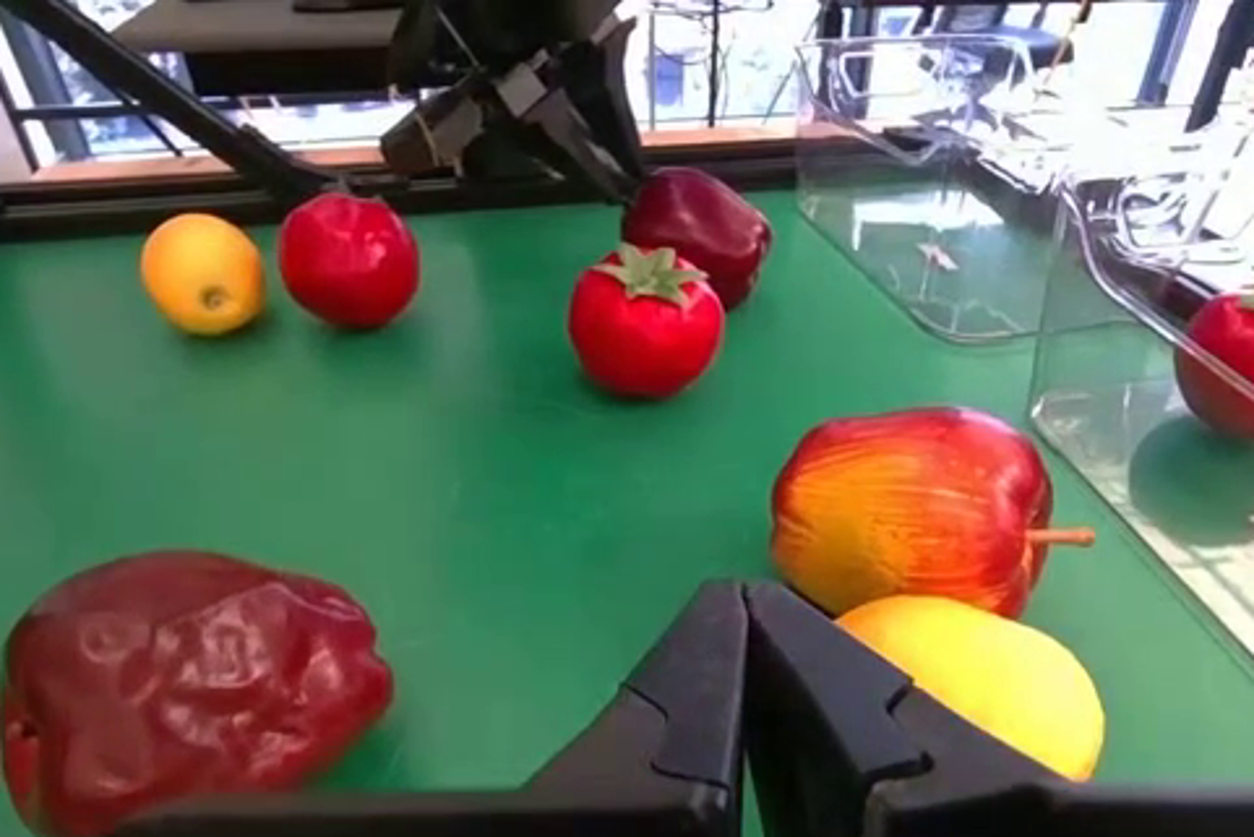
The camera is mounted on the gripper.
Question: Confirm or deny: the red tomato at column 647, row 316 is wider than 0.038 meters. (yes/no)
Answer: yes

